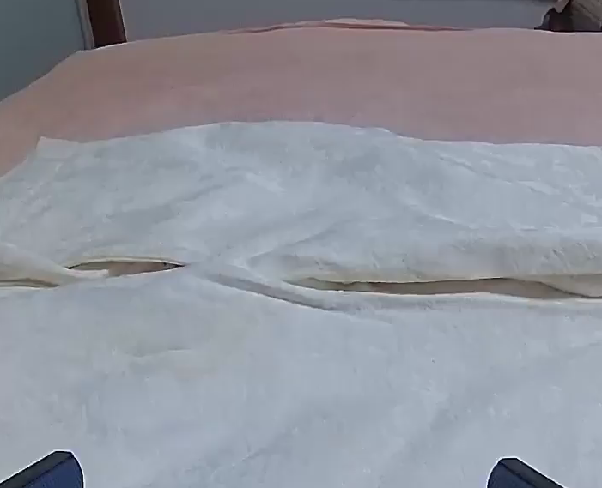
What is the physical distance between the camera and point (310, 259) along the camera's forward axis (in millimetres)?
283

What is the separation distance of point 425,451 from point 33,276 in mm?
209

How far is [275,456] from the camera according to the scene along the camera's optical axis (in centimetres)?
20.6

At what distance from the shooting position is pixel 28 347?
0.849ft

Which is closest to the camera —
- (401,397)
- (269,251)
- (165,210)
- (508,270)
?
(401,397)

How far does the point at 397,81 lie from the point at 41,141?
0.923 feet

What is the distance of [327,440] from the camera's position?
0.692 ft

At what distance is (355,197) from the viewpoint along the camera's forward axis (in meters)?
0.348

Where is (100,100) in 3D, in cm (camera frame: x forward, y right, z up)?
(53.8, -17.5, 12.8)

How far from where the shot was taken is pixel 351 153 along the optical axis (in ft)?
1.295

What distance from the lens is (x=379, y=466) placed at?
20.1cm

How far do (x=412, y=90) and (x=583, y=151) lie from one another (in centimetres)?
15.0

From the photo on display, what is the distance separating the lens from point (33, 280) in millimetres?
305

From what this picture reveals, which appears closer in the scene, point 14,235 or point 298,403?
point 298,403

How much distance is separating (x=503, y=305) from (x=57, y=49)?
53.37 inches

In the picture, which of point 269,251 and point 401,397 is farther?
point 269,251

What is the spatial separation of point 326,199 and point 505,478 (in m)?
0.240

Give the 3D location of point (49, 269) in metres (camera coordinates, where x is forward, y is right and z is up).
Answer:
(0.301, -0.124, -0.011)

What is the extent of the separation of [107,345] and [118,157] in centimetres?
20.4

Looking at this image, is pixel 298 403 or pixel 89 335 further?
pixel 89 335

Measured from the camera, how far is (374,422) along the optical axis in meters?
0.216

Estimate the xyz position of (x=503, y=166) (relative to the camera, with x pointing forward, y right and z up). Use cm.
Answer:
(37.4, 12.1, 4.8)

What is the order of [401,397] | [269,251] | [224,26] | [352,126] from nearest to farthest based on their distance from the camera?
1. [401,397]
2. [269,251]
3. [352,126]
4. [224,26]
